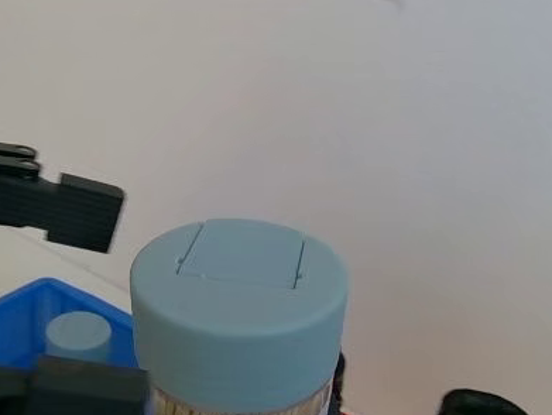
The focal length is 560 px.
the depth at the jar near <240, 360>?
approx. 10.1 cm

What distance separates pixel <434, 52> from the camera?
approx. 41.0 cm

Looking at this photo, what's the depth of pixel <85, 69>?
approx. 56.4 cm

